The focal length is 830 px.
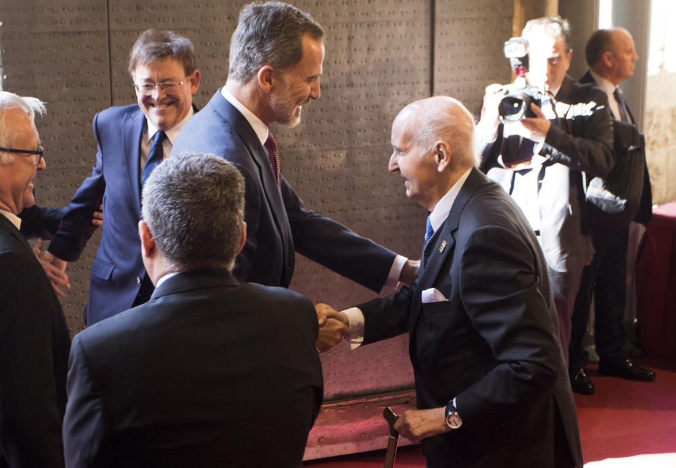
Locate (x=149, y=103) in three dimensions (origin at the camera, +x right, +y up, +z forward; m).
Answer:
(-0.76, 0.52, 3.36)

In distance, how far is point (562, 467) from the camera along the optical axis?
8.08 feet

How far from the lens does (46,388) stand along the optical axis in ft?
6.48

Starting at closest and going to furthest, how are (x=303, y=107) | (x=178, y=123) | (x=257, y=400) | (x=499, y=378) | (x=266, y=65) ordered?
(x=257, y=400), (x=499, y=378), (x=266, y=65), (x=178, y=123), (x=303, y=107)

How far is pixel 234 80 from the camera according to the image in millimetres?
2699

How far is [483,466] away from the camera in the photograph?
2336mm

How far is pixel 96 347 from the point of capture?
1.56 metres

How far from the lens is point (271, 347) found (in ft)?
5.53

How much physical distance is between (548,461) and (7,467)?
1448mm

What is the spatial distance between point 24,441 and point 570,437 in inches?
58.5

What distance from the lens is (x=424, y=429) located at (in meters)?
2.29

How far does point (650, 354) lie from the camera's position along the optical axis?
5574 mm

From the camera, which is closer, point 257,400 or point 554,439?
point 257,400

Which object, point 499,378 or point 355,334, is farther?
point 355,334

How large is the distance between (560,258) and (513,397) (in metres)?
2.47

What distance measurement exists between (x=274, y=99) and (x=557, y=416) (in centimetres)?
131

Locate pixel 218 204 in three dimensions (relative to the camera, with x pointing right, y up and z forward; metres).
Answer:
(-0.24, 0.06, 1.69)

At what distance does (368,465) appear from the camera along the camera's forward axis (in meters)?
4.13

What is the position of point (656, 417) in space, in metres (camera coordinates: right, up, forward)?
(1.76, -1.02, 4.62)

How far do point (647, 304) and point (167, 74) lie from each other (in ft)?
12.0

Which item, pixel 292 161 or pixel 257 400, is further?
pixel 292 161

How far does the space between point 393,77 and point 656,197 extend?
9.27 feet

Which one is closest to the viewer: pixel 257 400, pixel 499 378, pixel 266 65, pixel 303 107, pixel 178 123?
pixel 257 400
